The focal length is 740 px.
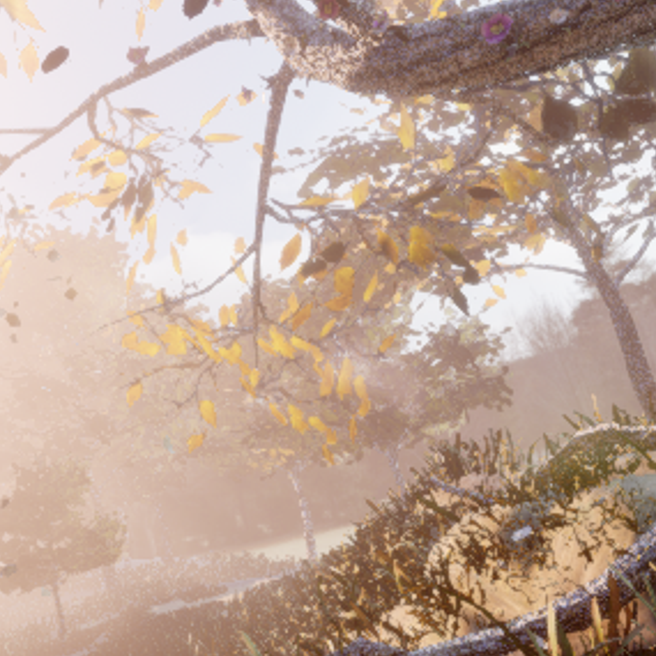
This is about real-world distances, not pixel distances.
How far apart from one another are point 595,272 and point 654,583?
3140 centimetres

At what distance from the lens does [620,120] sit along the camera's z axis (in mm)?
15453

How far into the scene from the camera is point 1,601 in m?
71.1

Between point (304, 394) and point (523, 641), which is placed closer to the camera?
point (523, 641)

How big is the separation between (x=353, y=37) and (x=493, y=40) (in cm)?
240

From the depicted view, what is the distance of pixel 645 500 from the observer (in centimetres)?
786

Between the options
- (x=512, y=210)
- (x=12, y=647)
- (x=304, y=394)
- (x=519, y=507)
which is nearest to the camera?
(x=519, y=507)

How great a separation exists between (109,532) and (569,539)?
3006 cm

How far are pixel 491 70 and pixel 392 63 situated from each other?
125 centimetres

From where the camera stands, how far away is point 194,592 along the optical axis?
44.9m

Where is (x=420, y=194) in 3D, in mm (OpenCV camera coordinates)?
(1912, -3039, 17237)

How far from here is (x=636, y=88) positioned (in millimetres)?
15291

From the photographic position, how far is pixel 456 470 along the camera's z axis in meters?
18.3

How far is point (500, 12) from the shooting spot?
29.5 feet

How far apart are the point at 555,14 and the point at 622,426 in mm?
7876

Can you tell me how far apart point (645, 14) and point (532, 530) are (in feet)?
20.3

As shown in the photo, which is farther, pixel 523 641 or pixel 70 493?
pixel 70 493

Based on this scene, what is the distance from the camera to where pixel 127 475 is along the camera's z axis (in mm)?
69442

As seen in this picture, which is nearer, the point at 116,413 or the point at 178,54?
the point at 178,54

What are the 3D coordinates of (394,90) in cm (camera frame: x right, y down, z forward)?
(79, -316, 1006)

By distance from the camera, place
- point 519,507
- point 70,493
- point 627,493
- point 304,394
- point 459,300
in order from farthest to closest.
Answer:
point 304,394
point 70,493
point 459,300
point 519,507
point 627,493

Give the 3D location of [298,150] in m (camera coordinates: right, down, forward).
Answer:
(-1.68, -8.29, 34.49)

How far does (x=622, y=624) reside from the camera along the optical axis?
6.81 metres
